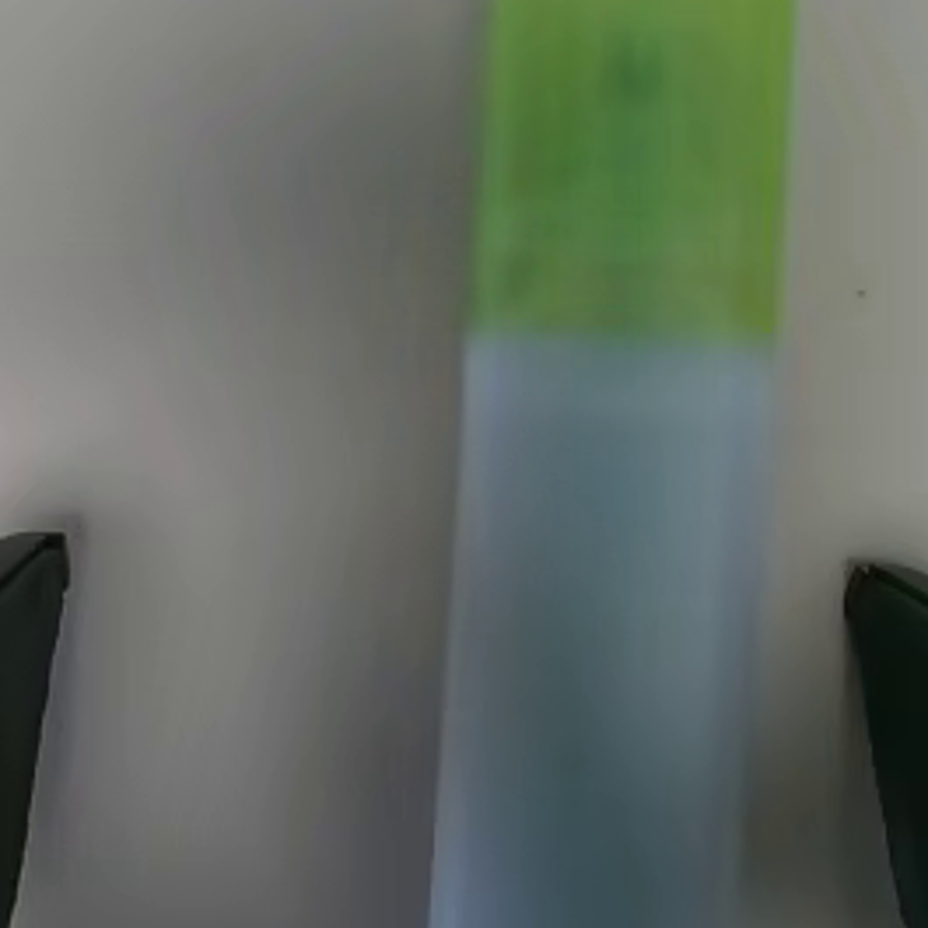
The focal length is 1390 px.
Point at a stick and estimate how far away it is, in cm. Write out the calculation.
Pixel: (618, 548)
Edges: (456, 523), (764, 543)
Span in pixels = sqrt((764 - 456)^2 + (543 - 523)^2) = 309 px
Actual span ≈ 2.5 cm
Distance from the camera = focal length * actual span / span in pixels = 1390 * 2.5 / 309 = 11.2 cm
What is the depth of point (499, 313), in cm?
11.1
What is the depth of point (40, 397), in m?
0.122
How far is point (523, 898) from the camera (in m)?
0.111
